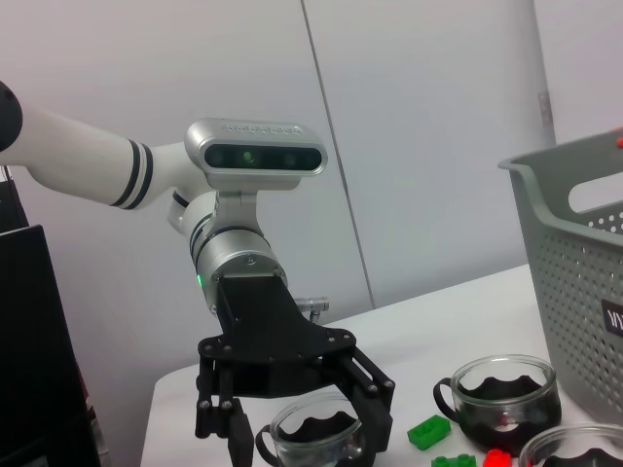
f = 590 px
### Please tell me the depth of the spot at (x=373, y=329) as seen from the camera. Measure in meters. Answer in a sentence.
The spot at (x=373, y=329) appears at a camera distance of 0.719 meters.

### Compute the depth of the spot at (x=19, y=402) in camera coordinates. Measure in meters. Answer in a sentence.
In camera coordinates, the spot at (x=19, y=402) has a depth of 0.599 meters.

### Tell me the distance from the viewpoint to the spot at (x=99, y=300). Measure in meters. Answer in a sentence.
The camera is separated from the spot at (x=99, y=300) by 0.777 meters.

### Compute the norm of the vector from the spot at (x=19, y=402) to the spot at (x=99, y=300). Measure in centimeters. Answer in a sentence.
From the spot at (x=19, y=402) to the spot at (x=99, y=300) it is 19.7 centimeters.

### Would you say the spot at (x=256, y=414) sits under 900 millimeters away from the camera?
Yes

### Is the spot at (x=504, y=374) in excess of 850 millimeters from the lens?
No

